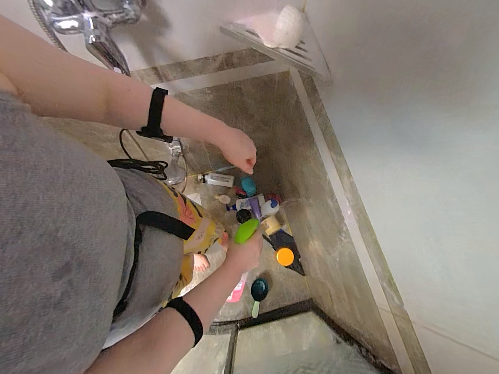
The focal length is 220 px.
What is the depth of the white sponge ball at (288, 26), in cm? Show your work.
Opposite edges: (294, 6), (282, 48)
Actual size ≈ 10.5 cm
Size in the image = sqrt((294 - 282)^2 + (48 - 6)^2) = 44 px
Distance from the camera = focal length * actual size / size in the image = 220 * 10.5 / 44 = 52.5 cm
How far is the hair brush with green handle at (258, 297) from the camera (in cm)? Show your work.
Opposite edges: (257, 278), (257, 317)
Actual size ≈ 22.6 cm
Size in the image = 317 - 278 = 39 px
Distance from the camera = focal length * actual size / size in the image = 220 * 22.6 / 39 = 127.5 cm
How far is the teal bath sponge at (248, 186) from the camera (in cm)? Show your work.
Opposite edges: (244, 176), (252, 196)
Actual size ≈ 13.9 cm
Size in the image = sqrt((252 - 244)^2 + (196 - 176)^2) = 22 px
Distance from the camera = focal length * actual size / size in the image = 220 * 13.9 / 22 = 139.0 cm
